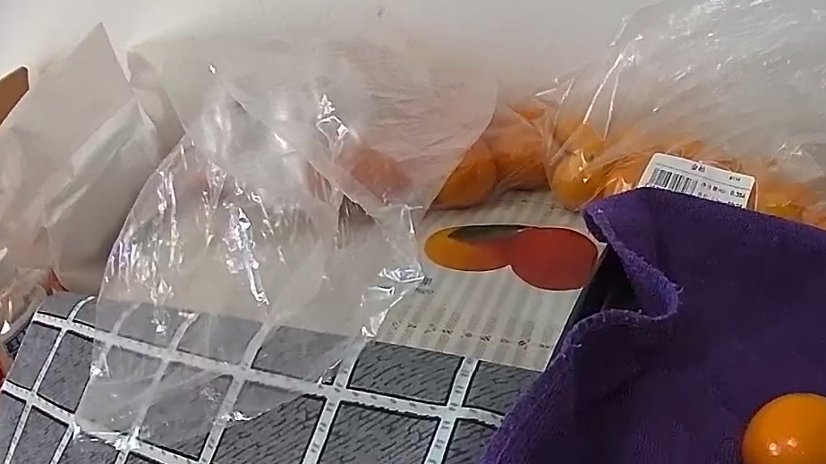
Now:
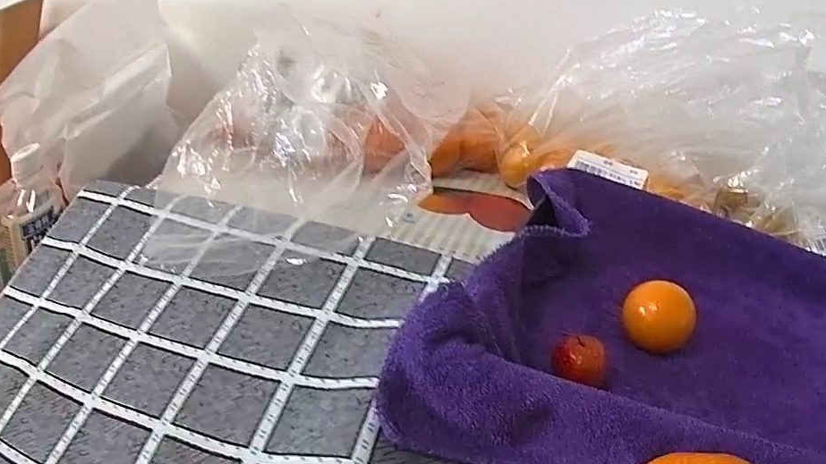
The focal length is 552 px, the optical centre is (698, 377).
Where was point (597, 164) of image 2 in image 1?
[683, 172]
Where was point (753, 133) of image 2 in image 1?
out of view
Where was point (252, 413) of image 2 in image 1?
out of view
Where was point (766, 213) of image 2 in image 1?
out of view
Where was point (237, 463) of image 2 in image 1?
out of view
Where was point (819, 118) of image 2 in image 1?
out of view
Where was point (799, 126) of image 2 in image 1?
out of view
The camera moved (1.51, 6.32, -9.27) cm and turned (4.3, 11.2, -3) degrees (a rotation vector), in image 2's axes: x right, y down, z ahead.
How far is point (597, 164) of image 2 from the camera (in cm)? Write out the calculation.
Match in image 1: (683, 172)
Lens distortion: too large to triangulate
Depth by eye ≈ 36.5 cm
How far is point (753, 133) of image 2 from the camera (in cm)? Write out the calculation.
Match in image 1: out of view, so can't triangulate
Depth by eye ≈ 41.9 cm
